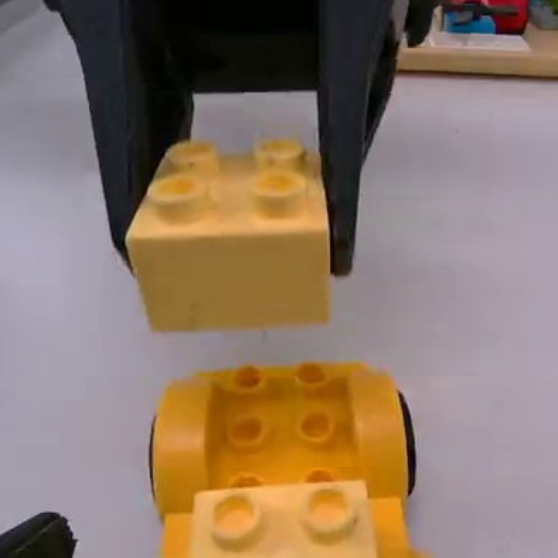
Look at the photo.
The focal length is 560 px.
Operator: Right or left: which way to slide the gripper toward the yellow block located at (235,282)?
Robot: left
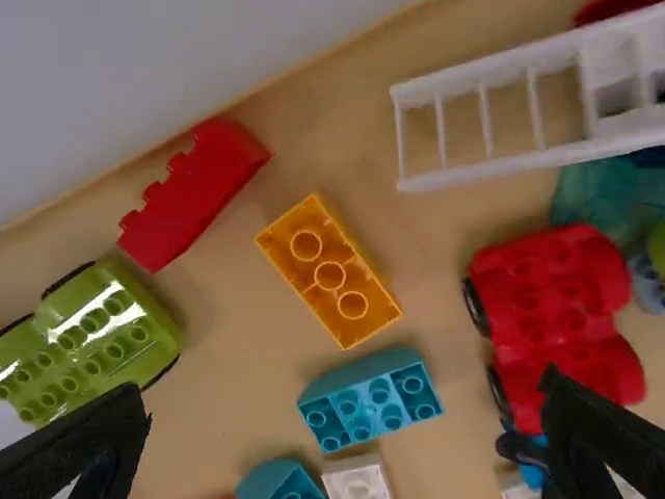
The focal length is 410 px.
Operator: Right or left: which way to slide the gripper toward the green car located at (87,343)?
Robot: left
